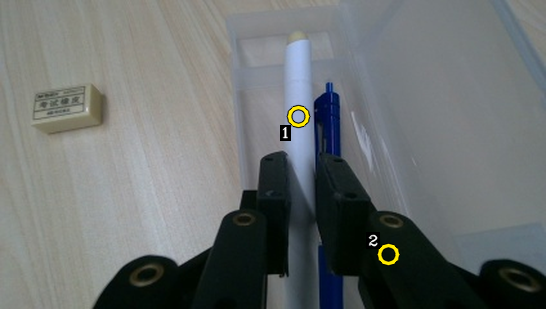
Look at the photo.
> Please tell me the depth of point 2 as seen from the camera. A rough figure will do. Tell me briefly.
Looks like 55 millimetres.
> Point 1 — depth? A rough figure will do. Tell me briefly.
Depth: 95 millimetres.
